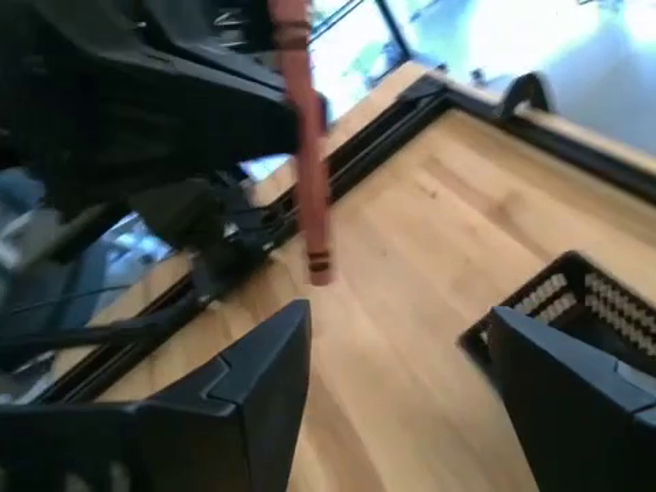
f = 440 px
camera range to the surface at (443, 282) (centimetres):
42.9
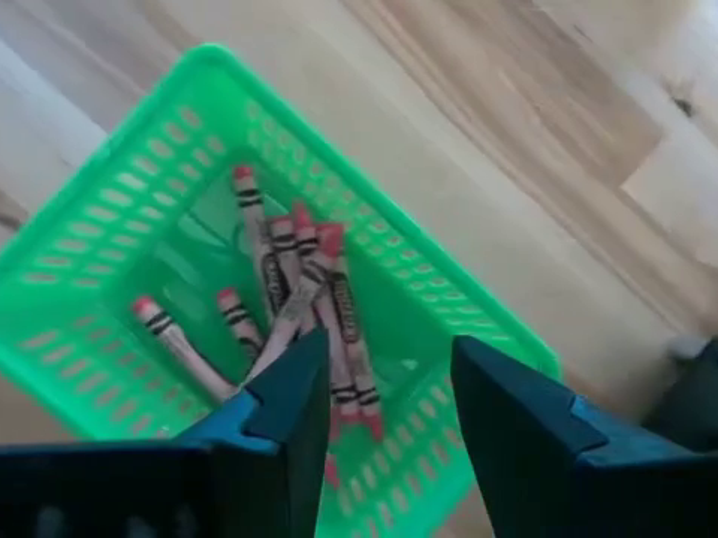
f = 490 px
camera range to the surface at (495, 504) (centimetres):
8.3
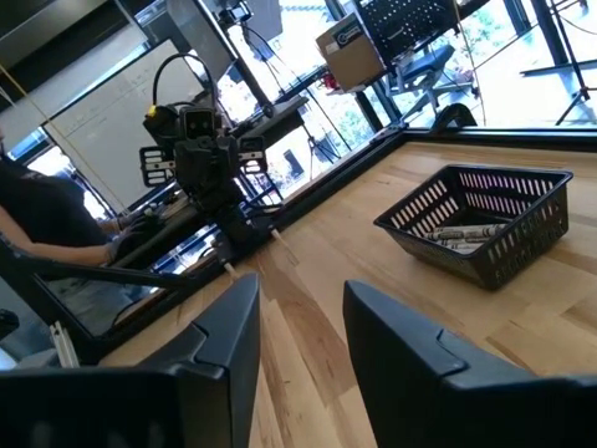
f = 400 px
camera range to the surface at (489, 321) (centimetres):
32.1
